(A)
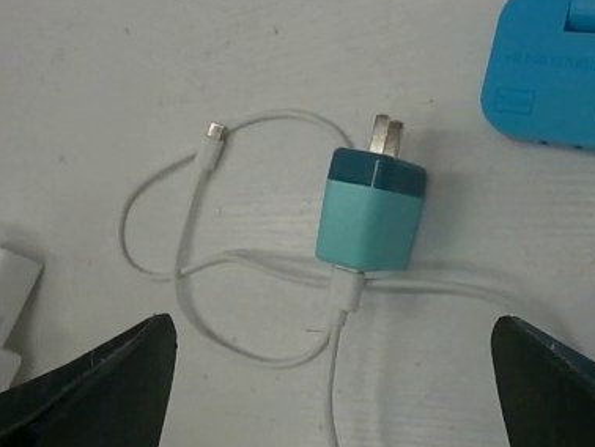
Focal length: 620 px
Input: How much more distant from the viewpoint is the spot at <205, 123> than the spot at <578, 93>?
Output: 118mm
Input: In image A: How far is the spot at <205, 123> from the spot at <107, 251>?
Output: 98mm
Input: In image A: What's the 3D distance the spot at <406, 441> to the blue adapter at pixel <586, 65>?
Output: 163mm
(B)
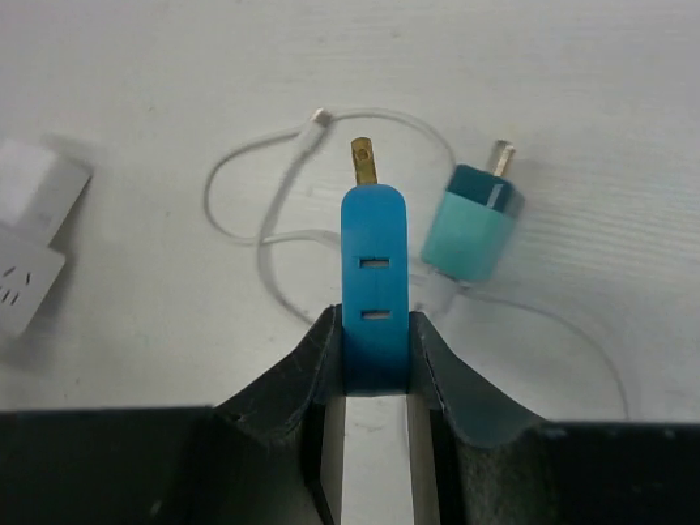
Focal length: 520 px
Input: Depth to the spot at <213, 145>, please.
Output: 315mm
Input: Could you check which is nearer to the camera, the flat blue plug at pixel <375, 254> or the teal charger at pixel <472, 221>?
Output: the flat blue plug
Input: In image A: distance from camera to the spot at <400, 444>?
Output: 256mm
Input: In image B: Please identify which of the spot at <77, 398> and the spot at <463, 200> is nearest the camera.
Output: the spot at <463, 200>
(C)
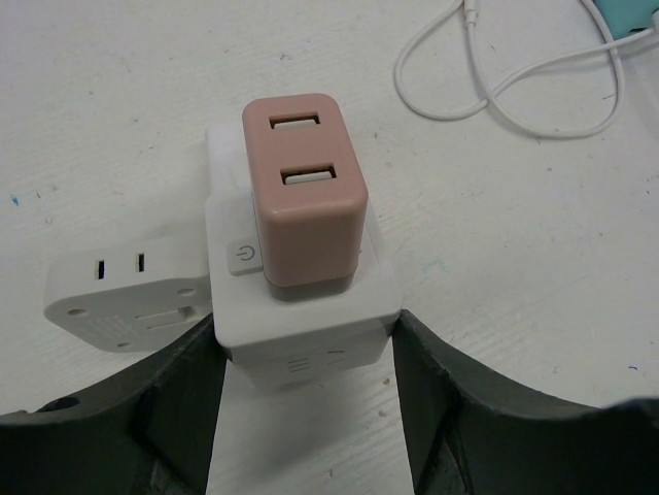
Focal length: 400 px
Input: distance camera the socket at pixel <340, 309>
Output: 120mm
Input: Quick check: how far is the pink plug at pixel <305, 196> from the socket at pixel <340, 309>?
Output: 43mm
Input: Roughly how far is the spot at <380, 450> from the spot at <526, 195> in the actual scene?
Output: 162mm
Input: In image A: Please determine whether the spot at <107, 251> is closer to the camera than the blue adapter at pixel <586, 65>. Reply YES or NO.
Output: NO
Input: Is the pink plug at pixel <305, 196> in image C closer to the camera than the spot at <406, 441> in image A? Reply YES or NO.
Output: YES
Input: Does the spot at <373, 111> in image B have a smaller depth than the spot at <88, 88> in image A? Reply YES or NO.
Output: YES
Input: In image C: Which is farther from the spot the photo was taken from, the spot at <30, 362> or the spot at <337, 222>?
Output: the spot at <30, 362>
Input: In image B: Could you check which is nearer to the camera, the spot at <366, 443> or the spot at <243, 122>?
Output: the spot at <366, 443>
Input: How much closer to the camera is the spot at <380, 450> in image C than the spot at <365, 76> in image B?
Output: 80mm
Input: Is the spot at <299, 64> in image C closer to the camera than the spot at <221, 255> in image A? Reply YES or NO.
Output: YES
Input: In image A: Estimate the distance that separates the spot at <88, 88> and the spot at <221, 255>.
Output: 148mm
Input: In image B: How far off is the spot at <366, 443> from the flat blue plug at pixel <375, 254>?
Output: 164mm
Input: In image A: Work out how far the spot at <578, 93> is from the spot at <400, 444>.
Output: 156mm
